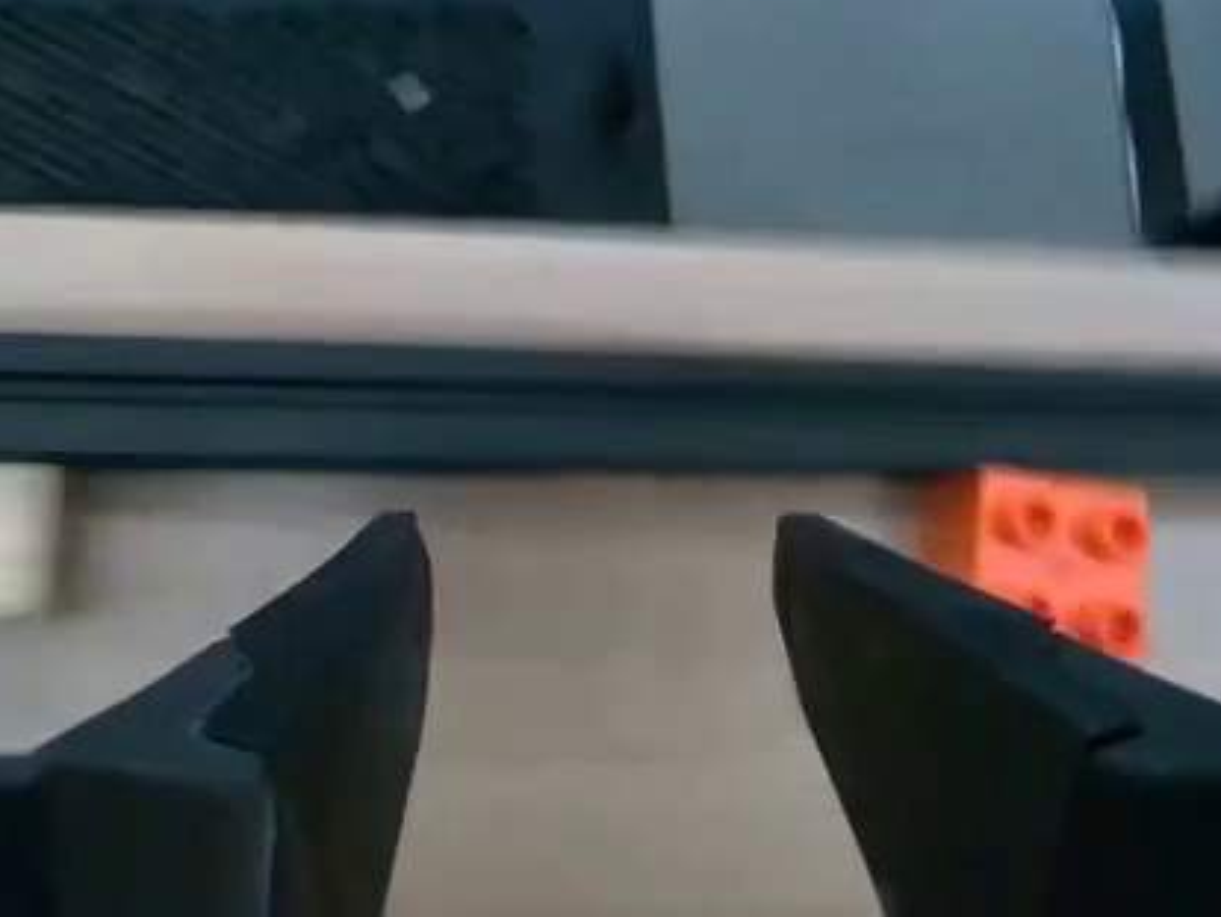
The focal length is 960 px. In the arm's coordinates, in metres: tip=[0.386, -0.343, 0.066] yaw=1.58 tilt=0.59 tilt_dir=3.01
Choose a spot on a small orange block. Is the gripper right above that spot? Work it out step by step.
Small orange block: at (1033, 535)
Spot straight below the gripper: (552, 578)
Offset right in the picture ≈ 0.083 m
Offset up in the picture ≈ 0.007 m
Picture right, in the arm's axes = (cos(yaw), sin(yaw)) = (cos(1.58), sin(1.58)) = (-0.009, 1.000)
Picture up, in the arm's axes = (-sin(yaw), cos(yaw)) = (-1.000, -0.009)
Move = offset right × picture right + offset up × picture up = 0.083 × (-0.009, 1.000) + 0.007 × (-1.000, -0.009) = (-0.008, 0.083) m
Target = tip + move = (0.386, -0.343) + (-0.008, 0.083) = (0.378, -0.260) m
Distance to move = √((-0.008)² + 0.083²) = 0.083 m
Lined up (within 0.02 m)? 0.083 ≥ 0.02, so no
